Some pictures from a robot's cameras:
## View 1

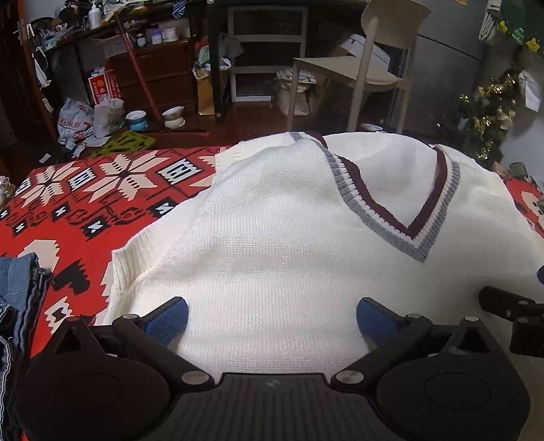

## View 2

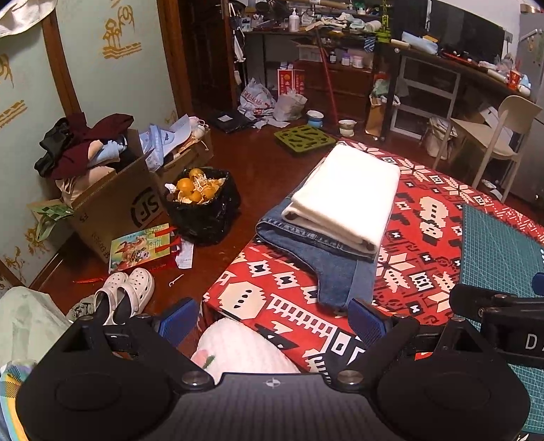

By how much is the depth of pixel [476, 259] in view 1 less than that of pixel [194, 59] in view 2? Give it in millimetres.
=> 2059 mm
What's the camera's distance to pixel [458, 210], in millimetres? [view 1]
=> 217 mm
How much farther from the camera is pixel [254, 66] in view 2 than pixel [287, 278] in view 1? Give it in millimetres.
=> 2045 mm
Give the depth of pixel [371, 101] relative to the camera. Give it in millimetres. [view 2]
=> 1656 mm
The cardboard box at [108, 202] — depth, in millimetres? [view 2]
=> 945 mm
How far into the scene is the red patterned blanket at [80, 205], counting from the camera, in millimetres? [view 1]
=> 218 mm
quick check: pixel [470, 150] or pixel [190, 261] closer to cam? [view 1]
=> pixel [190, 261]
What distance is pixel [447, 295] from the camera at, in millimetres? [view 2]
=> 339 mm
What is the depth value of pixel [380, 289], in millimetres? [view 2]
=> 357 mm
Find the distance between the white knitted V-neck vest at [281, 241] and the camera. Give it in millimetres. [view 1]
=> 179 mm
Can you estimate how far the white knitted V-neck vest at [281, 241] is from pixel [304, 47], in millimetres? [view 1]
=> 1595 mm
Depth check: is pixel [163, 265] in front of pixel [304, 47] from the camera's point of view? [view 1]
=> yes
